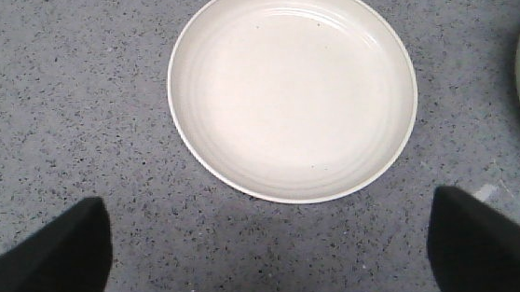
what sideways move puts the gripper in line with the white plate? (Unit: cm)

right 2.4cm

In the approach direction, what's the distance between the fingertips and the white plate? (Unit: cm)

about 26.2cm

